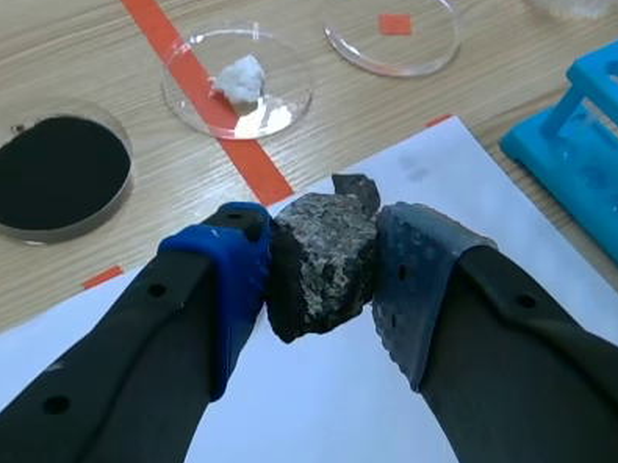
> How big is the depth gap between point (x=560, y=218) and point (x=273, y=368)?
6.8cm
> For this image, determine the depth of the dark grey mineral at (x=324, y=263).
13.2cm
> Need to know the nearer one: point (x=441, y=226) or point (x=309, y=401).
Point (x=441, y=226)
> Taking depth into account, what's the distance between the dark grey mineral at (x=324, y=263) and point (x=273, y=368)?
15.5cm
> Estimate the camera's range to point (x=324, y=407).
27.1cm
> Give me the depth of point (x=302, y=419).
26.7cm
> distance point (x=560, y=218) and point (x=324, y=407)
17.0cm
